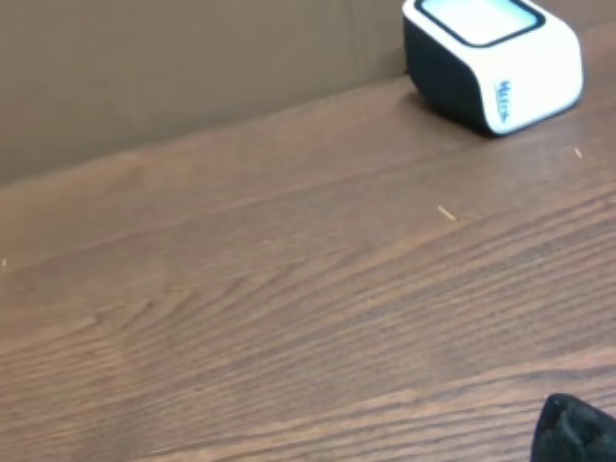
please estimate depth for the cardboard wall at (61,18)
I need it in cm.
54

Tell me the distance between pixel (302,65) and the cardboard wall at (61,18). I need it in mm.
235

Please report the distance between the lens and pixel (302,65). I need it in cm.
61

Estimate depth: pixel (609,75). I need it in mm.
555

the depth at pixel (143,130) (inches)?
24

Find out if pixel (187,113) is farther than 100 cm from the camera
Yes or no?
no

